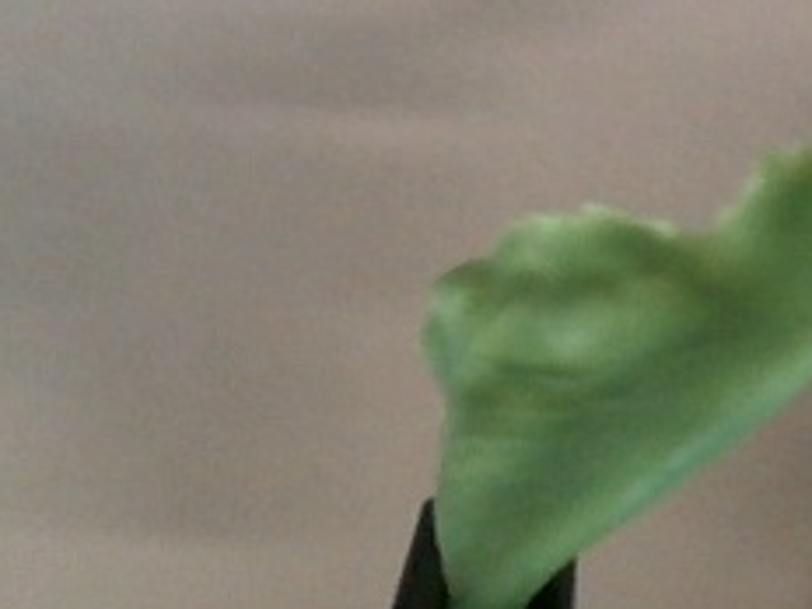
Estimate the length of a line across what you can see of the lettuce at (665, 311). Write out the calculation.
Physical size ≈ 2.9 cm
Edges: (583, 211), (759, 424)
Size in pixels = sqrt((759 - 583)^2 + (424 - 211)^2) = 276 px
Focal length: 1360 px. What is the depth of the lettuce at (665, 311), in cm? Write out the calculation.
Depth = focal length * physical size / size in pixels = 1360 * 2.9 / 276 = 14.3 cm
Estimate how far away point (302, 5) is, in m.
0.244
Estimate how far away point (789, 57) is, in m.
0.244
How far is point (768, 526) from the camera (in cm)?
27.8
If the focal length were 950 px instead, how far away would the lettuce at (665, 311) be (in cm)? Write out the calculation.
Depth = focal length * physical size / size in pixels = 950 * 2.9 / 276 = 10.0 cm
